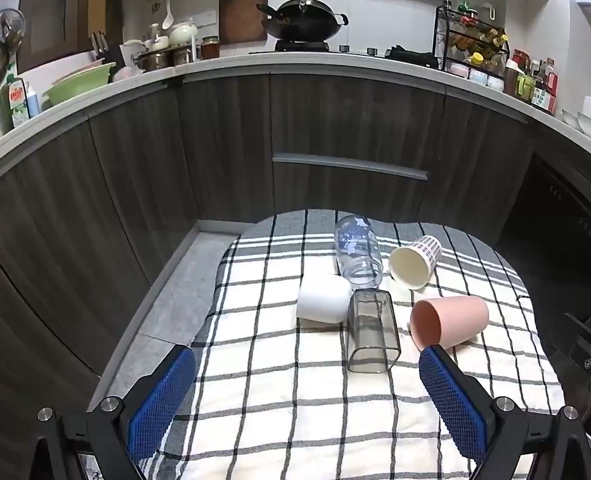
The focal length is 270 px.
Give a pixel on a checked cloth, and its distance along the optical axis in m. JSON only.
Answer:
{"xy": [310, 433], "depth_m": 0.242}

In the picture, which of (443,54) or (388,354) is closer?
(388,354)

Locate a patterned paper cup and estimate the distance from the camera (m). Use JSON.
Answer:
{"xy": [414, 261], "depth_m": 0.388}

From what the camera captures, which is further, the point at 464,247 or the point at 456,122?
the point at 456,122

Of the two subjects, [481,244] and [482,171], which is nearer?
[481,244]

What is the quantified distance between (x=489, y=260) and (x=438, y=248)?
0.560 ft

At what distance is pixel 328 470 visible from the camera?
0.675 feet

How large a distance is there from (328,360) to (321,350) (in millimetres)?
17

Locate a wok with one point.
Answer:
(305,17)

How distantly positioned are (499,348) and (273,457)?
0.361 m

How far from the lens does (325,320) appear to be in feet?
1.114

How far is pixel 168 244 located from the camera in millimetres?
1033

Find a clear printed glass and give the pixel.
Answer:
(357, 250)

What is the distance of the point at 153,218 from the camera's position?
0.912 metres

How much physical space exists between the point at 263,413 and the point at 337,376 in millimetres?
102

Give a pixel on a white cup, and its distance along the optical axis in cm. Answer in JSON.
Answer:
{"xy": [323, 299], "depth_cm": 32.9}

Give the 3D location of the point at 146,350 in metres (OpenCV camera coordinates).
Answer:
(-0.542, 0.381, 0.811)

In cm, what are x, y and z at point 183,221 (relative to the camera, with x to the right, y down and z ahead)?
(-49.4, -8.8, 112.5)

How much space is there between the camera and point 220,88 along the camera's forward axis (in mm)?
859

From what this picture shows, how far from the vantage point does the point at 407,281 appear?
1.359 feet

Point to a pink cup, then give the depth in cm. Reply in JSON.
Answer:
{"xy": [450, 320], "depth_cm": 28.3}

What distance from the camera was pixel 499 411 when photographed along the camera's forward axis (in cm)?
5.1

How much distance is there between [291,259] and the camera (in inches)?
18.48
